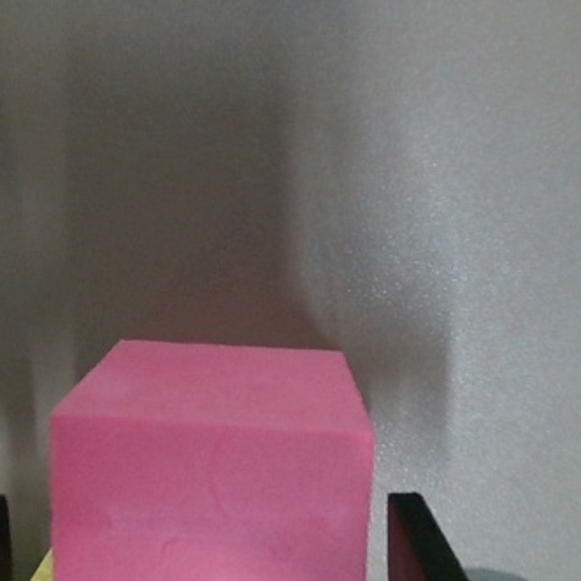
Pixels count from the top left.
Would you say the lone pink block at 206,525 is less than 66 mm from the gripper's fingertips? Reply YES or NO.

YES

